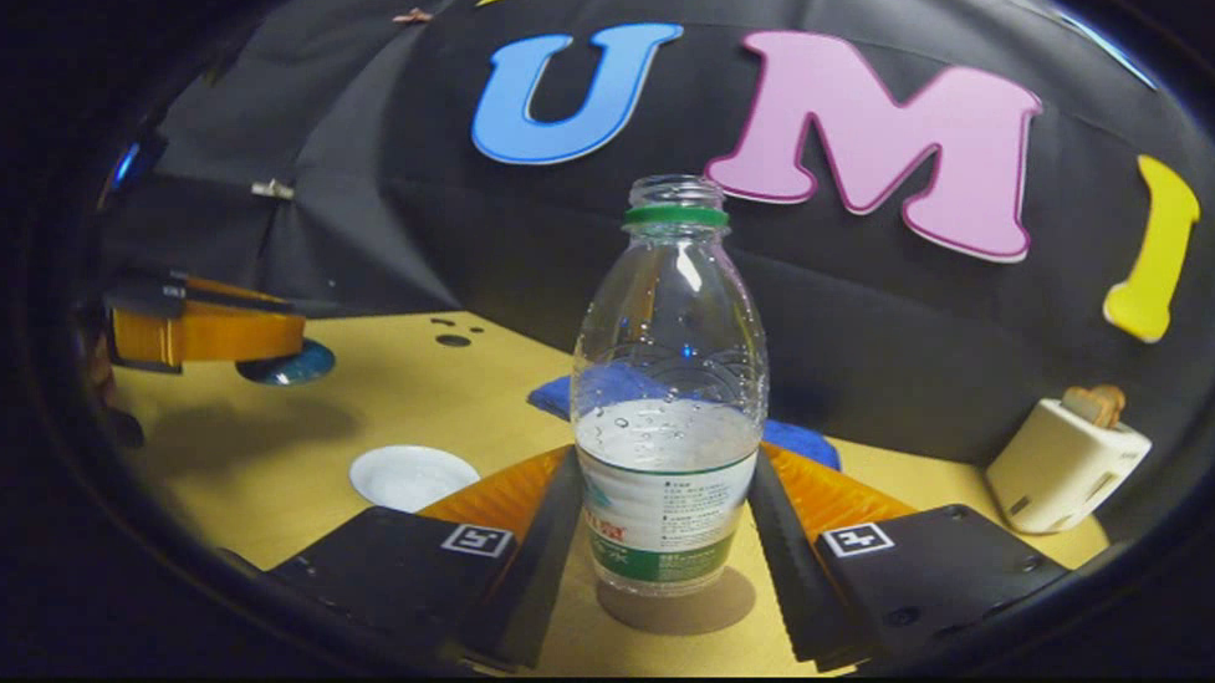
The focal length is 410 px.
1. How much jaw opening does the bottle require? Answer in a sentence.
The bottle is roughly 0.060 meters across.
